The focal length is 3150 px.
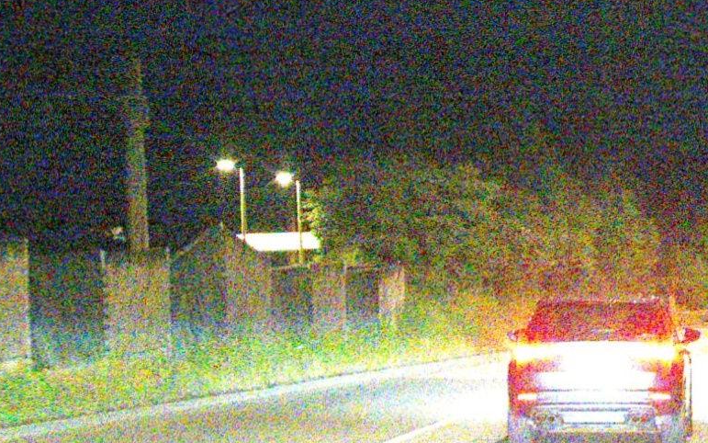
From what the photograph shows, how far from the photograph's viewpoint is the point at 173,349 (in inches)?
1819

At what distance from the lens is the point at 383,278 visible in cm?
6491

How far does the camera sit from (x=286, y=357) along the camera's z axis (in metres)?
50.7

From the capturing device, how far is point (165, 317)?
4605cm

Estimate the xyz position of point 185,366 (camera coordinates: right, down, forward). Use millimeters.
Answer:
(-2388, 2041, 44638)

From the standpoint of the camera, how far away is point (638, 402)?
30177 millimetres

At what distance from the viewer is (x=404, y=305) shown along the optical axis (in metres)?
68.0

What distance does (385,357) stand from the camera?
58.3 m

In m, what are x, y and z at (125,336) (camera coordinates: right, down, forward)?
(-3.16, 1.59, 43.59)

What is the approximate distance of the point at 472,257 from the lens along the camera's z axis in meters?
79.7

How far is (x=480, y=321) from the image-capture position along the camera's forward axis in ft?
247

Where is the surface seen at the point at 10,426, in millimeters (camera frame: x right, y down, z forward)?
(-3655, 2169, 33634)
